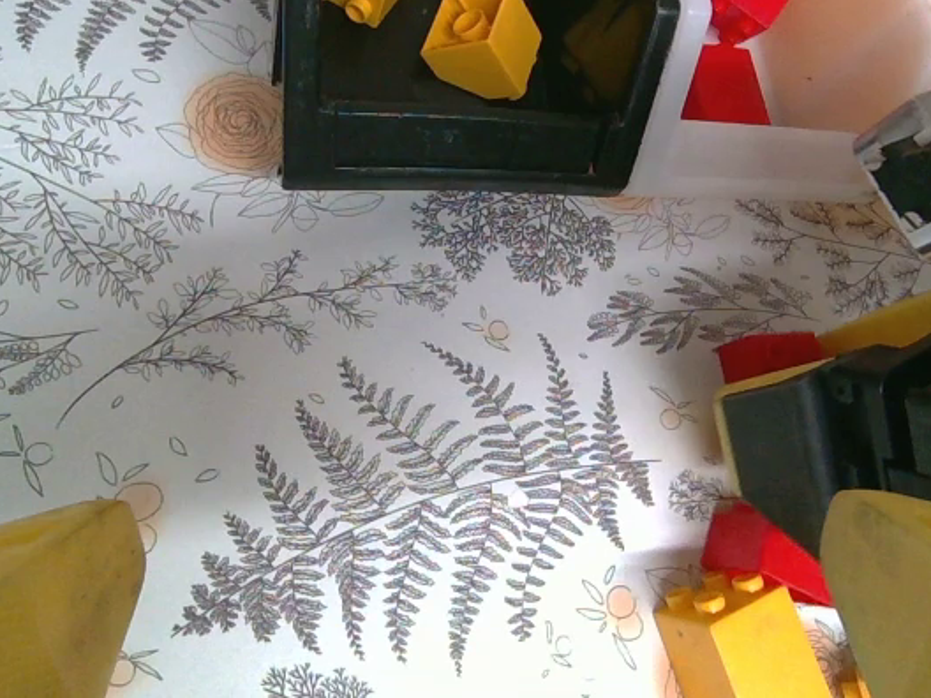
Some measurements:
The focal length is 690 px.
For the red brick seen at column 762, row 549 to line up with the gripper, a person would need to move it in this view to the left.
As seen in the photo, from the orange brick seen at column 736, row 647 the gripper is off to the left.
